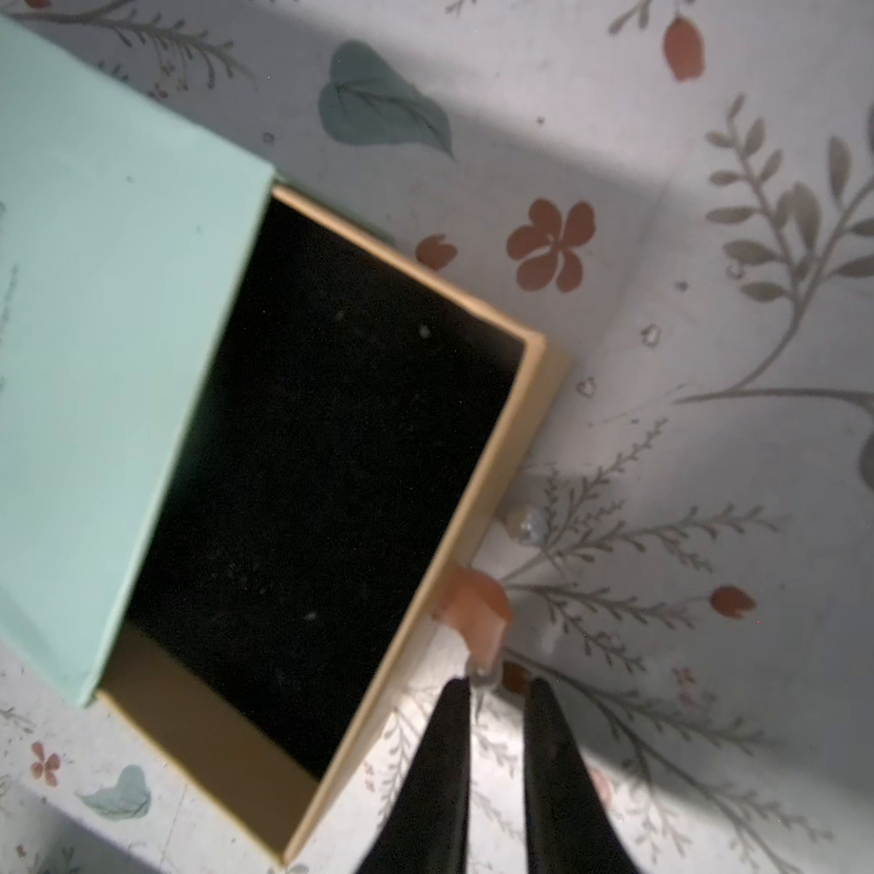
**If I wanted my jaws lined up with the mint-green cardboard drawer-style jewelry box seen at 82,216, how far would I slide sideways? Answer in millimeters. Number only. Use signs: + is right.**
-67

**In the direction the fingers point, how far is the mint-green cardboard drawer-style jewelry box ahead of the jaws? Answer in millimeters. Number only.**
20

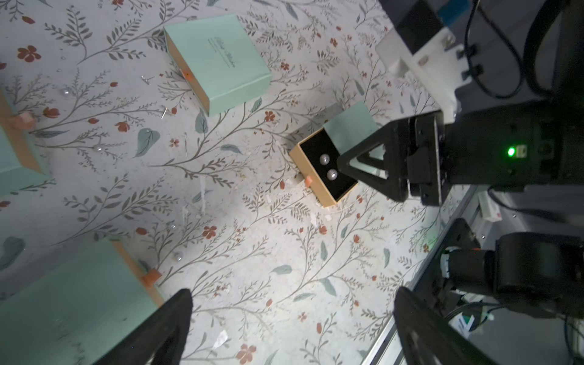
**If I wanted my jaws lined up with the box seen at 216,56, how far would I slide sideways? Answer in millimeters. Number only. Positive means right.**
-87

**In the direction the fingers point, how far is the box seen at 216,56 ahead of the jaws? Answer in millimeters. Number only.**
210

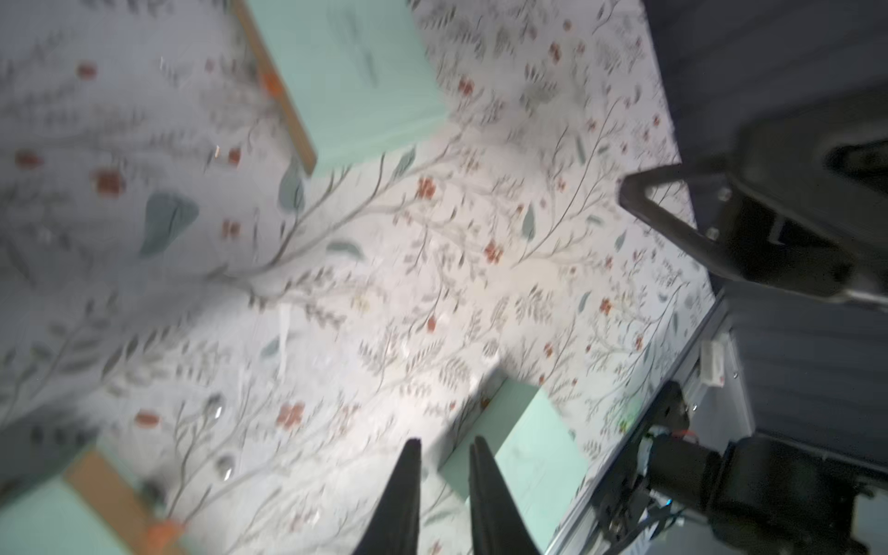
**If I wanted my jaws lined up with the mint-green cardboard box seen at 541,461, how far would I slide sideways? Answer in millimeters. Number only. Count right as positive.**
74

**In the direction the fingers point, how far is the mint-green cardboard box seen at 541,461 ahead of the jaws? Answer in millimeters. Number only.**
88

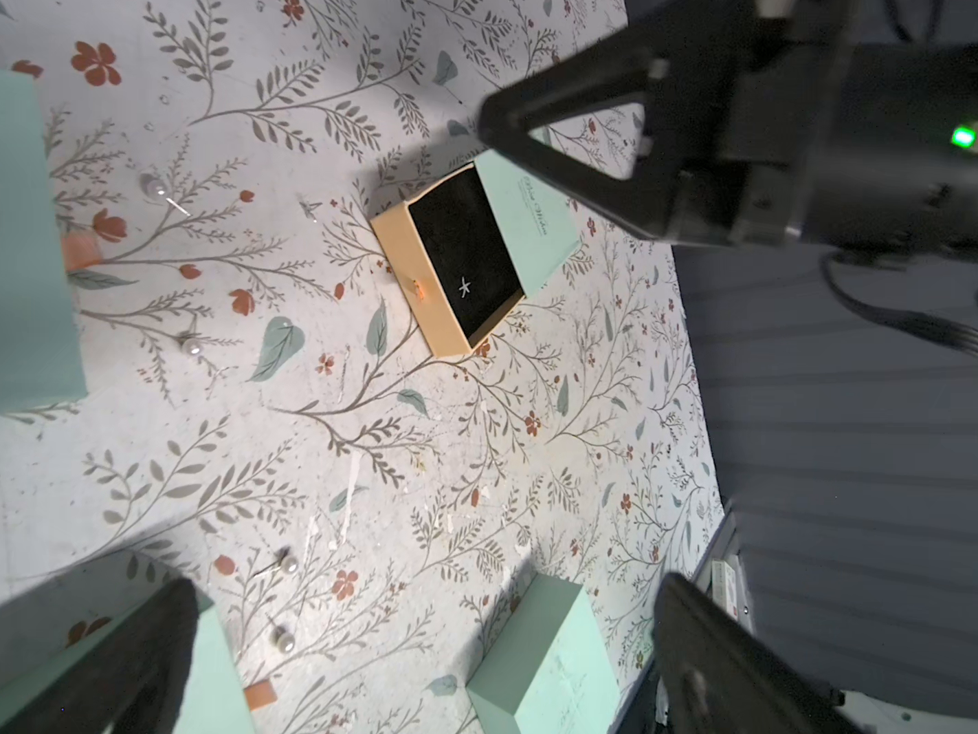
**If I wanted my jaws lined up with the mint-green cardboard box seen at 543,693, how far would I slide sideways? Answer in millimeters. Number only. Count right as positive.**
72

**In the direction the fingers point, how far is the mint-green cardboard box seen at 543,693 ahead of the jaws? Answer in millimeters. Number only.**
91

